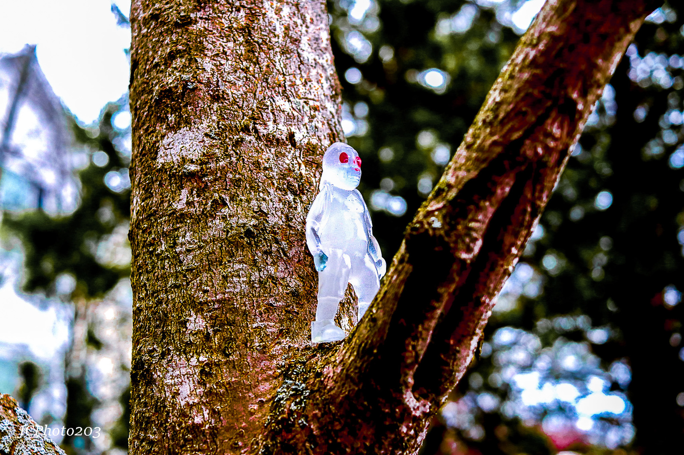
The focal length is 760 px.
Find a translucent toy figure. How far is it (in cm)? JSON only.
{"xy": [342, 242], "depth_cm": 35.9}
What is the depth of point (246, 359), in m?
0.332
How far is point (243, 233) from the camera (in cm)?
35.8
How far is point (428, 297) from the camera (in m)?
0.274
